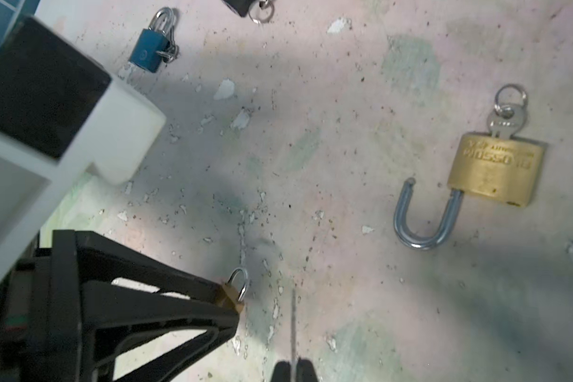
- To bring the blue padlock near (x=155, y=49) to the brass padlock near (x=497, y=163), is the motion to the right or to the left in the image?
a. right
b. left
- a
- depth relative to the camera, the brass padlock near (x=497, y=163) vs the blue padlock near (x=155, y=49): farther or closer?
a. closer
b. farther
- a
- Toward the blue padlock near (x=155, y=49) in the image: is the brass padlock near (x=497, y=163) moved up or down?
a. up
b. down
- a
